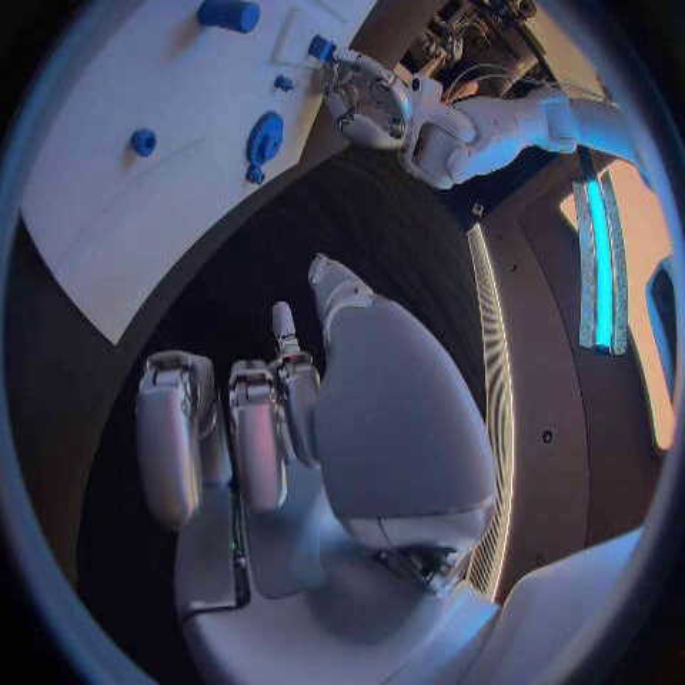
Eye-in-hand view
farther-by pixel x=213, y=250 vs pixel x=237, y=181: 58mm
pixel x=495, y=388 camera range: 1394mm
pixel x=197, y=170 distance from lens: 128mm
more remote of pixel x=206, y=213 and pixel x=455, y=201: Pixel x=455, y=201
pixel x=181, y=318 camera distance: 222mm
